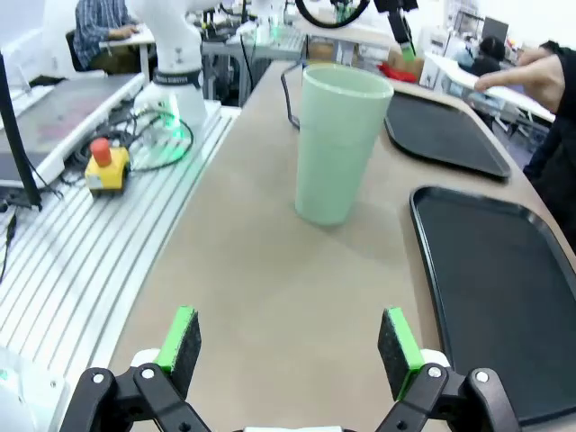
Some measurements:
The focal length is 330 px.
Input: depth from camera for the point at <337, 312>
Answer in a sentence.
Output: The point at <337, 312> lies at roughly 0.290 metres from the camera.
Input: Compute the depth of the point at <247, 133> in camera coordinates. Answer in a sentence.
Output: From the viewpoint of this photo, the point at <247, 133> is 0.515 metres away.
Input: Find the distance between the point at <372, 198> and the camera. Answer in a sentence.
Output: Relative to the camera, the point at <372, 198> sits at a depth of 0.424 metres.
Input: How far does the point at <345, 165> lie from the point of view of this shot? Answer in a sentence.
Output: Relative to the camera, the point at <345, 165> sits at a depth of 0.313 metres.
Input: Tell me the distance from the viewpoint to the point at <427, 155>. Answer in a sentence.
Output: As far as I can tell, the point at <427, 155> is 0.510 metres from the camera.
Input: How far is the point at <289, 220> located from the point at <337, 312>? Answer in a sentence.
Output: Taking depth into account, the point at <289, 220> and the point at <337, 312> are 0.129 metres apart.
